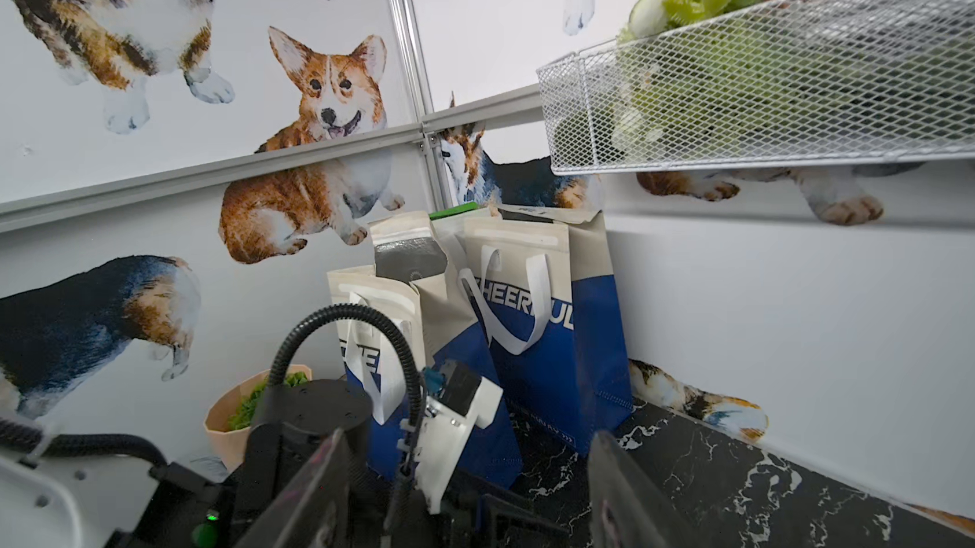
Does reaching the bag at (538, 275) mean moving the hand left or right?
1. left 2. right
Answer: 2
From the jaws, how far left or right is the white handle at (515, 345)?
1. 0.05 metres to the left 2. 0.05 metres to the right
Answer: 2
How far in front of the tool tip does the white handle at (515, 345) sit along the approach axis, ignoring sideways offset?
1. 0.17 metres 2. 0.33 metres 3. 1.22 metres 4. 0.64 metres
Answer: 2
